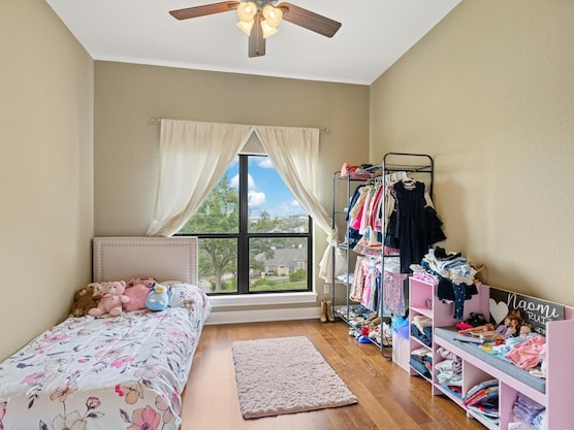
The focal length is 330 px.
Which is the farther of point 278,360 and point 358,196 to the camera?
point 358,196

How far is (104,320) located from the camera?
2695 millimetres

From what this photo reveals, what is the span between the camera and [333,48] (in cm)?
326

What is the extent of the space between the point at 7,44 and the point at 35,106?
432 mm

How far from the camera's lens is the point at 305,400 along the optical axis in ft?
7.25

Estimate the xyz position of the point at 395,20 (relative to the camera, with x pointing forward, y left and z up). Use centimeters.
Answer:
(279, -92, 165)

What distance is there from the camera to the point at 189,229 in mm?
3838

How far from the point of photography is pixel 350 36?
3.03m

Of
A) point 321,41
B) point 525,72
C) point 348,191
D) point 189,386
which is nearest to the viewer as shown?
point 525,72

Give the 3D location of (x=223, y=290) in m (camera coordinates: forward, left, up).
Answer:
(3.93, 0.76, -0.90)

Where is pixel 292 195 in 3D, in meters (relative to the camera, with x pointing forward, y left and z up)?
(4.02, -0.07, 0.24)

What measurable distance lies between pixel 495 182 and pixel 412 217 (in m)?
0.68

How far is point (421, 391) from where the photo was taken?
2.36 metres

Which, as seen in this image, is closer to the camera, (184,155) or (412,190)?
(412,190)

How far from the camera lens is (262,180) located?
13.2ft

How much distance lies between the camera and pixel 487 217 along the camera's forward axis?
2338 mm

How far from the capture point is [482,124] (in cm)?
237

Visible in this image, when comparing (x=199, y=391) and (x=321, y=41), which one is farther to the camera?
(x=321, y=41)

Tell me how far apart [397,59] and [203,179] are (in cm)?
245

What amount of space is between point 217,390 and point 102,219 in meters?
2.24

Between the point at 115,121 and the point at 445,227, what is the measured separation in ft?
11.4

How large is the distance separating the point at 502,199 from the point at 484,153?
37 centimetres

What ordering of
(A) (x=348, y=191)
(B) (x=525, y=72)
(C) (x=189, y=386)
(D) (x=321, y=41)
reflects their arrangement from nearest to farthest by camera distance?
(B) (x=525, y=72) < (C) (x=189, y=386) < (D) (x=321, y=41) < (A) (x=348, y=191)
